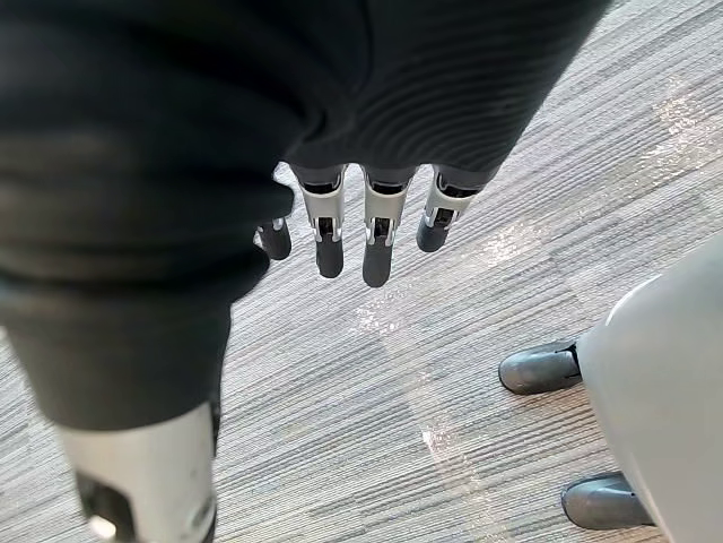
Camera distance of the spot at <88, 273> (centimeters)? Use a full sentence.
The spot at <88, 273> has a depth from the camera of 4.2 centimeters.
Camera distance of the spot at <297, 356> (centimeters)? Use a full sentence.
The spot at <297, 356> has a depth from the camera of 64.2 centimeters.
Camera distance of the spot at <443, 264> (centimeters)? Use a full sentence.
The spot at <443, 264> has a depth from the camera of 55.7 centimeters.
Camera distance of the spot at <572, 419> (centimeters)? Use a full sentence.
The spot at <572, 419> has a depth from the camera of 45.5 centimeters.
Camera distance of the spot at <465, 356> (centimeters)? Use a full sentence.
The spot at <465, 356> has a depth from the camera of 52.1 centimeters.
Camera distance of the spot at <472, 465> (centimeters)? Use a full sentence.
The spot at <472, 465> has a depth from the camera of 49.5 centimeters.
